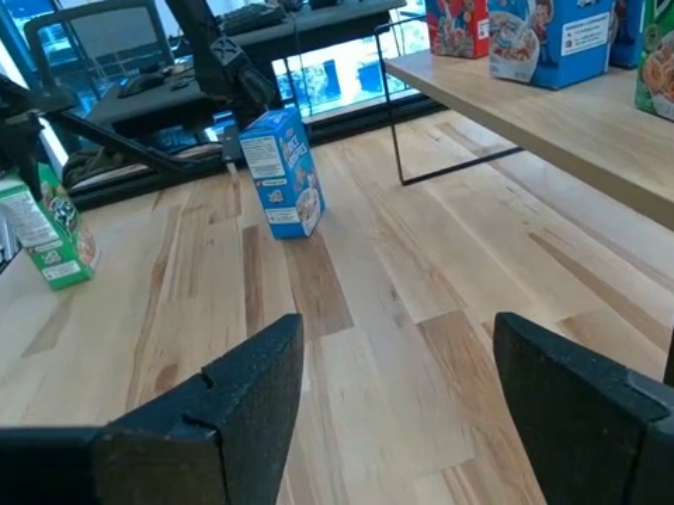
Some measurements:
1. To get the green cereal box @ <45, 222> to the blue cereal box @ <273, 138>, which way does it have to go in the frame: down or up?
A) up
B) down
A
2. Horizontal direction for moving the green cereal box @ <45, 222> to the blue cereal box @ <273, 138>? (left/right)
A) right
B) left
A
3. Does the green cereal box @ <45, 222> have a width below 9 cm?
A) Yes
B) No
A
